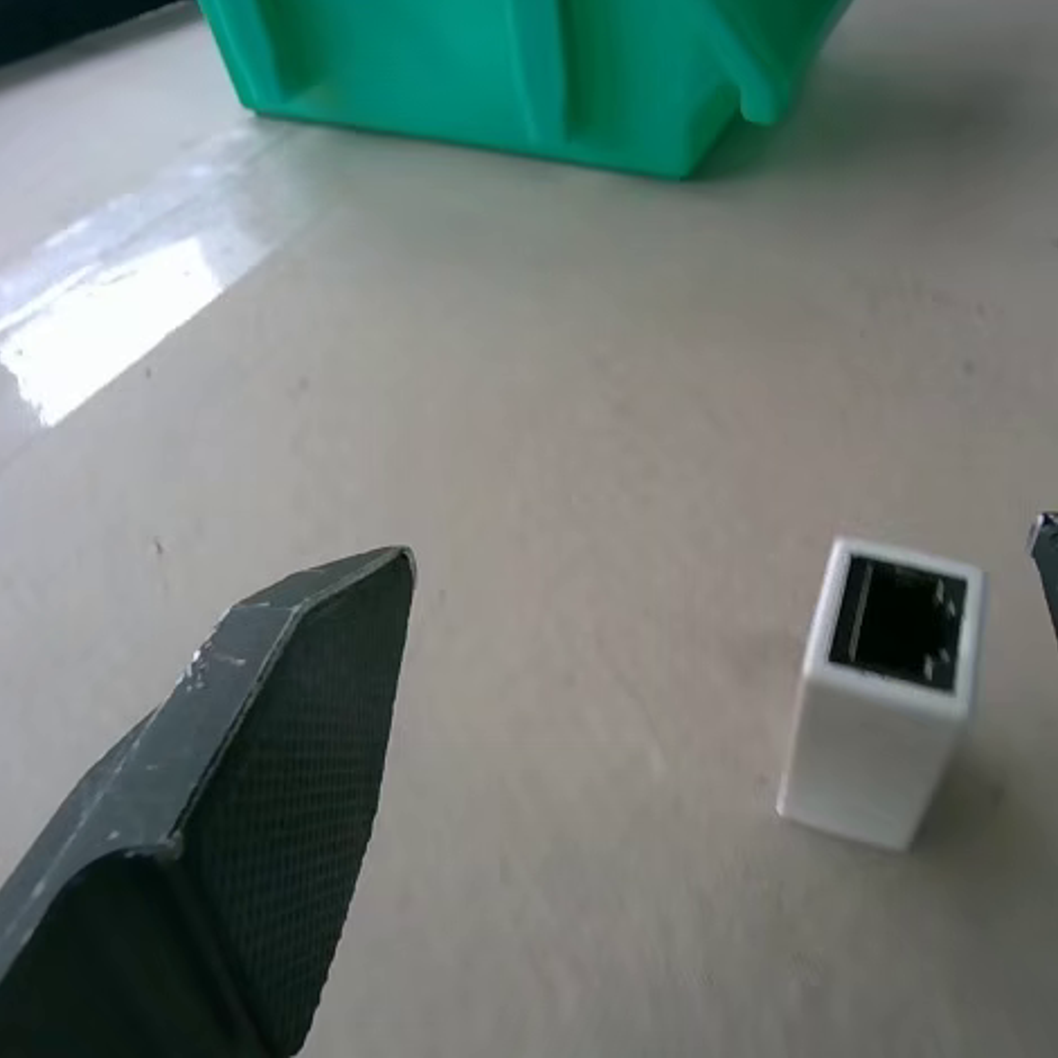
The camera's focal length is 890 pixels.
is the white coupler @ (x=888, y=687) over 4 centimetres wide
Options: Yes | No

No

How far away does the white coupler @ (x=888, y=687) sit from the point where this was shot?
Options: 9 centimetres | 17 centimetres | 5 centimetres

9 centimetres

